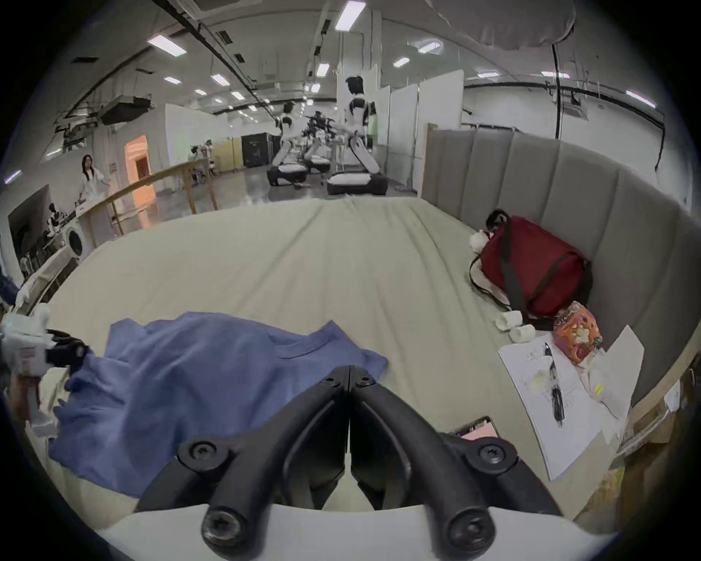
What's the camera depth reading for point (x=347, y=132)?
Answer: 180.4 centimetres
Pick the farther one: point (x=218, y=385) or point (x=261, y=218).
Answer: point (x=261, y=218)
50 centimetres — is point (x=322, y=361) closer than that to the camera? Write 1 for yes and 0 for no.
Answer: 1
